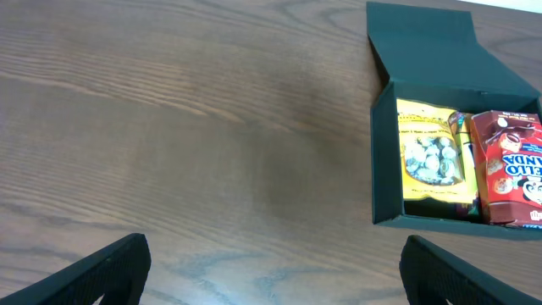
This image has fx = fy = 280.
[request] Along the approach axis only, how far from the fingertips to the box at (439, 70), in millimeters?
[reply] Around 341 mm to go.
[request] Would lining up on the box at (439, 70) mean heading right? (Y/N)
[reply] Y.
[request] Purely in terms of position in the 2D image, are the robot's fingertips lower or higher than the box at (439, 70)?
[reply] The robot's fingertips are lower in the 2D image.
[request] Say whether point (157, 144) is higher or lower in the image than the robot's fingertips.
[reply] In the image, point (157, 144) appears higher than the robot's fingertips.
